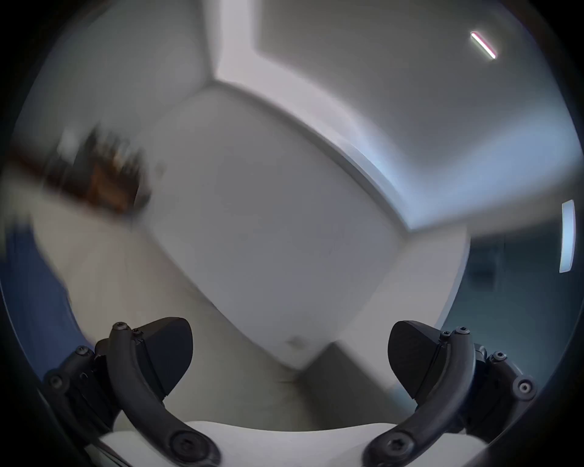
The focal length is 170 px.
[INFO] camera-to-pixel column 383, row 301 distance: 1.42 m
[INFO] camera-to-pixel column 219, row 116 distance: 1.61 m
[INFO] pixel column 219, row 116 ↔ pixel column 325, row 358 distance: 2.74 m
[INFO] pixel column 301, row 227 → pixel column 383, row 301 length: 1.06 m
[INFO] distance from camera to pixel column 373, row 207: 1.79 m
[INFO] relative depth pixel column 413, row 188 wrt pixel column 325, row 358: 0.33 m
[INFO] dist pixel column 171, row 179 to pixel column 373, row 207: 2.15 m
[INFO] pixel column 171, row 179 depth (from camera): 1.38 m
